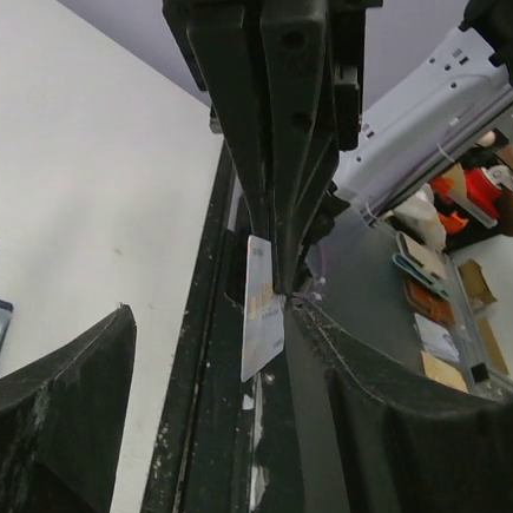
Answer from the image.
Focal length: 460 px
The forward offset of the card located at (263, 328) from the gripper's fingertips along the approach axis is two centimetres.
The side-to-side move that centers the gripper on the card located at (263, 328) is two centimetres right.
